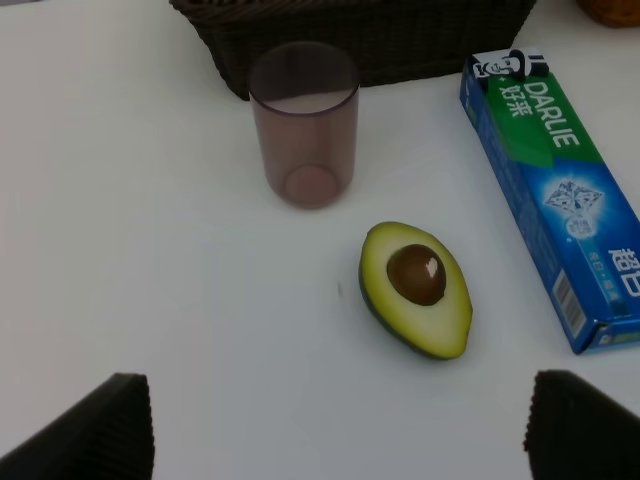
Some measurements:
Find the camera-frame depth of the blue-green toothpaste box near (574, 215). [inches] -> approx. 14.6 inches
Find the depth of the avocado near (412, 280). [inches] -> approx. 13.7 inches
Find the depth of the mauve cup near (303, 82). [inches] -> approx. 15.1 inches
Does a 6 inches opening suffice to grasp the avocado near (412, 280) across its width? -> yes
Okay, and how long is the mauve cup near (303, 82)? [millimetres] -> approx. 110 millimetres
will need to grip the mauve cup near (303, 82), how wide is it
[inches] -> approx. 2.5 inches
